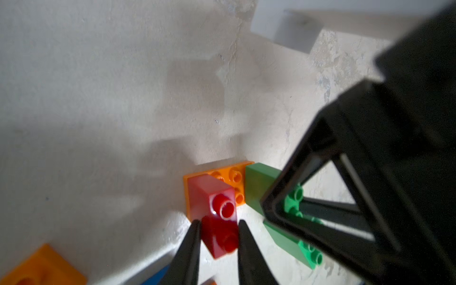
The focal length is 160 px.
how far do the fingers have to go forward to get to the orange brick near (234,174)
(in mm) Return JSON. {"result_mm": 39}
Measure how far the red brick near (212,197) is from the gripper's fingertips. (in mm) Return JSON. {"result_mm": 26}
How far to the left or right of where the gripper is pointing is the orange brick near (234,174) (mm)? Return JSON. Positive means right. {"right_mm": 11}
